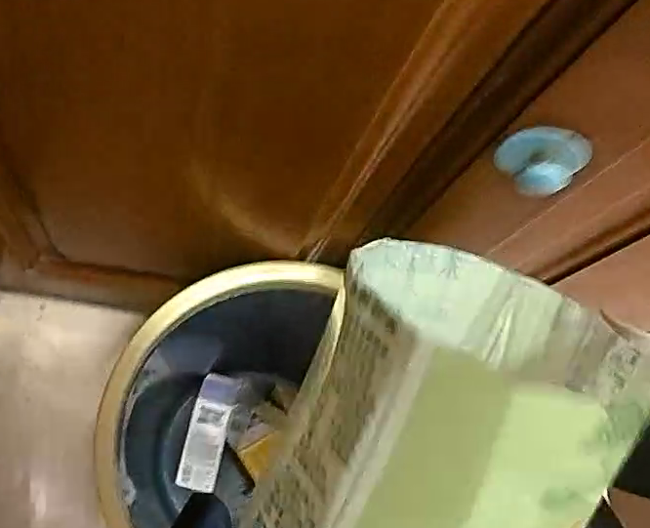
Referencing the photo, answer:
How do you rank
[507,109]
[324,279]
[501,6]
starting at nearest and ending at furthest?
[501,6] < [507,109] < [324,279]

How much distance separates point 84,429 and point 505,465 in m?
0.51

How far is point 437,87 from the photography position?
0.21 m

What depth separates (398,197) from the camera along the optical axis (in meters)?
0.30

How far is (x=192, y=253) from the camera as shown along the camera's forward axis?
40.2cm

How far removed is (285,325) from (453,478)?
1.190 feet

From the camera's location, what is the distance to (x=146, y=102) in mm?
239

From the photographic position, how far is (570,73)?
18.7cm

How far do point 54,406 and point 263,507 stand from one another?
0.47 metres

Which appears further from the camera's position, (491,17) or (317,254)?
(317,254)

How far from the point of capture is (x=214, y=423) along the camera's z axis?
493mm

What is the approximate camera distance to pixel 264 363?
510 mm

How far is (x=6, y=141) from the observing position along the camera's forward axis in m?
0.27

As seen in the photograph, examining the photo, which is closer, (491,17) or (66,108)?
(491,17)

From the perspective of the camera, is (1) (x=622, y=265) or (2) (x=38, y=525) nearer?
(1) (x=622, y=265)

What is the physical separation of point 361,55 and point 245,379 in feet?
1.22

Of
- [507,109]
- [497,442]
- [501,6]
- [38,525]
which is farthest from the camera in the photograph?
[38,525]

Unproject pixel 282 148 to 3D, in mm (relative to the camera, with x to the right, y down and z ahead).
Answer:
(-19, -52, 267)

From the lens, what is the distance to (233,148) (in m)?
0.27

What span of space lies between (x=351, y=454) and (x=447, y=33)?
0.479 feet

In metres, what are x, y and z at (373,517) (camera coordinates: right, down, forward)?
(0.007, 0.037, 0.082)

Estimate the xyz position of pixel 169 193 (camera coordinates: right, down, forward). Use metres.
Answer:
(-0.084, -0.039, 0.318)

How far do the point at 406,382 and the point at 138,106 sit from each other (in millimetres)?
205
